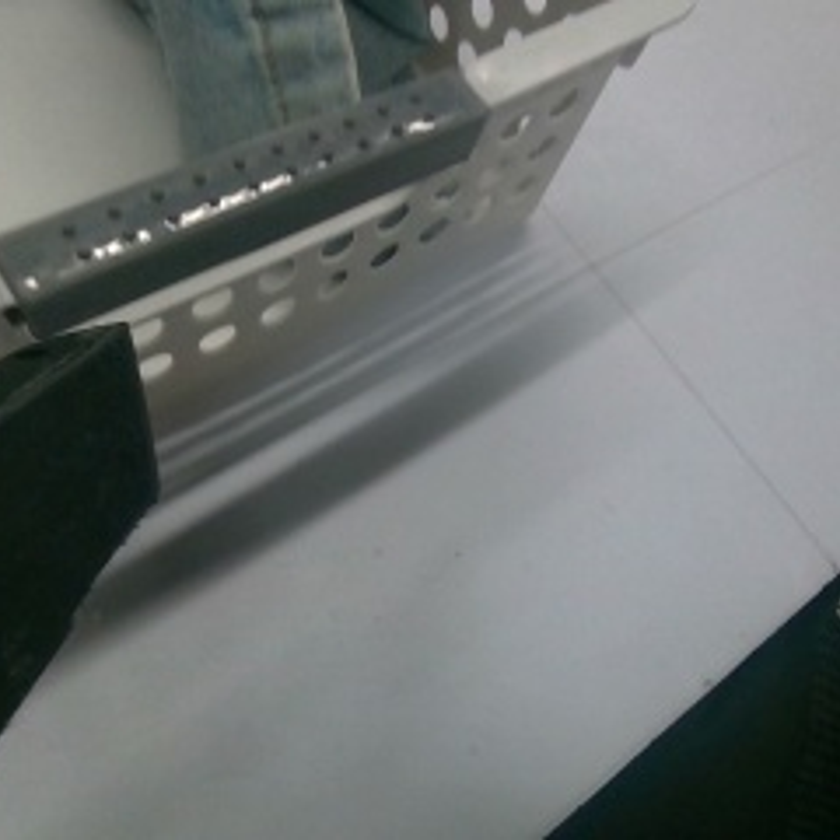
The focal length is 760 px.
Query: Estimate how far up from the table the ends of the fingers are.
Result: 8.0 centimeters.
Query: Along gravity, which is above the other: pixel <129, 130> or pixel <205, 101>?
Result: Pixel <205, 101>.
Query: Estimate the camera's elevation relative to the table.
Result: 17.5 centimeters.
